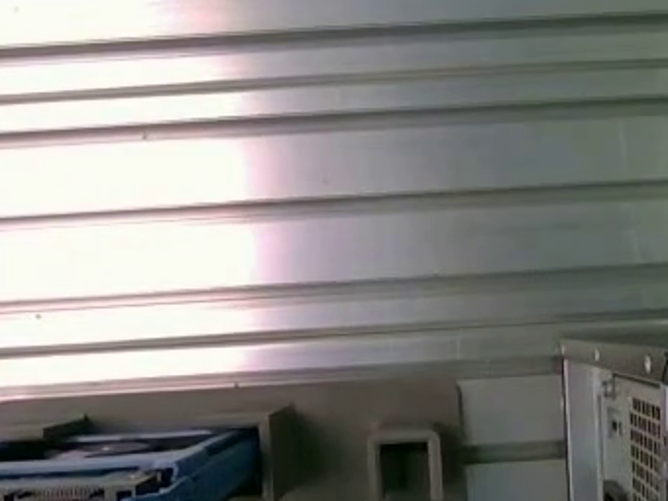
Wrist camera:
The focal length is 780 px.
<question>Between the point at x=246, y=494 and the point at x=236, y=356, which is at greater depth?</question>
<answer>The point at x=236, y=356</answer>
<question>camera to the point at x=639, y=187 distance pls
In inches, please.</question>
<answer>13.9 in</answer>
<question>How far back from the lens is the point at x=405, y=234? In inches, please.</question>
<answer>14.3 in</answer>
